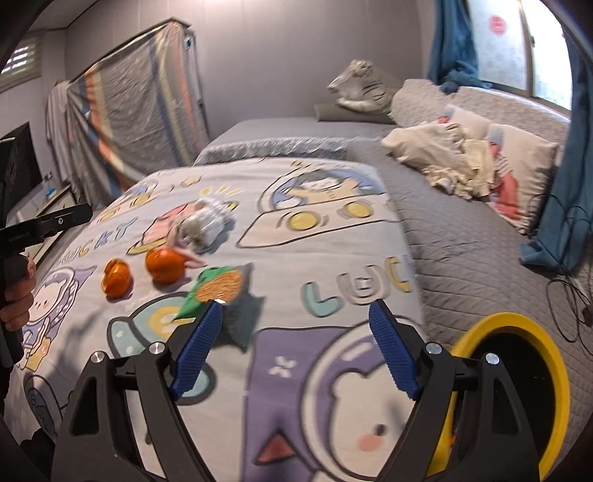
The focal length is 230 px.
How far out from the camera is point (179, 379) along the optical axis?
60 millimetres

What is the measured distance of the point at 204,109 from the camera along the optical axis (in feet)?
6.240

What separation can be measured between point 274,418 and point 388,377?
0.312 feet

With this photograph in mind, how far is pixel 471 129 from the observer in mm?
719

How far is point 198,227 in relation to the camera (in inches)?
11.55

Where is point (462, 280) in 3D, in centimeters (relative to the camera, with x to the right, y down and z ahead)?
(35.2, 8.3, 38.3)

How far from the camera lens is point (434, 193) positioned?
0.655 m

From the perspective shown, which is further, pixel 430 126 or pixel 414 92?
pixel 414 92

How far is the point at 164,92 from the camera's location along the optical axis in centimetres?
132.8

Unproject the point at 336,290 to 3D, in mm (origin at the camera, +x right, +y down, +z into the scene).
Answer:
(41, 50, 228)

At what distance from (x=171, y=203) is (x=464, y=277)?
25.37 inches

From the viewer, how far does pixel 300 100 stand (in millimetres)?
1898

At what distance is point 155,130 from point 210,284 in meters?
1.999

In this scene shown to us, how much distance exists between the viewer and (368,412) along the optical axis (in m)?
0.129

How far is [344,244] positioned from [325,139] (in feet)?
3.802

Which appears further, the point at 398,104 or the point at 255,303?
the point at 398,104

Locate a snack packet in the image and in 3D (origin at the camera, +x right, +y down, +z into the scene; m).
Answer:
(217,287), at (-0.071, 0.042, 0.193)

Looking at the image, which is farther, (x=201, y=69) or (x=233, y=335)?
(x=201, y=69)
